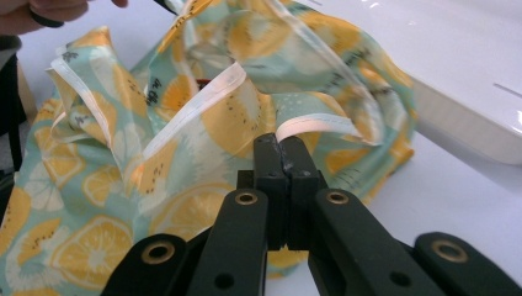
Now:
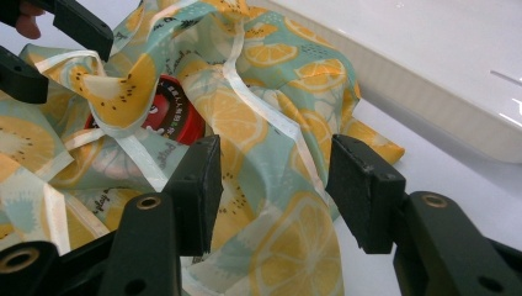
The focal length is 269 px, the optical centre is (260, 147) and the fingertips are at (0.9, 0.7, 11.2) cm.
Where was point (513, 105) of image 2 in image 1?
[513, 114]
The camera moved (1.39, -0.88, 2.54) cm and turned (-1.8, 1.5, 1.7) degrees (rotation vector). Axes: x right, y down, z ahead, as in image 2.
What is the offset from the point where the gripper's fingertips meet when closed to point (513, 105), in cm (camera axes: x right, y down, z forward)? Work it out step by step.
In image 1: (513, 114)
Lens distortion: small
Corrected for the turn = (513, 114) rotated by (1.8, -1.5, -1.7) degrees = (500, 99)
Parallax in x = 500 - 513 = -13 px
Pixels from centre = 500 - 260 = 240 px
Depth = (focal length × move right - pixels from centre × move ahead) / parallax = (269 × 1.39 - 240 × 2.54) / (-13) = (373.91 - 609.6) / (-13) = -235.69 / (-13) = 18.1 cm
Right of the camera ≈ 17.2 cm
Down from the camera ≈ -2.9 cm
From the fingertips = (right, down, depth) - fingertips = (17.2, -2.9, 18.1) - (0.9, 0.7, 11.2) = (16.3, -3.6, 6.9) cm
Is that point where the fingertips would close? no
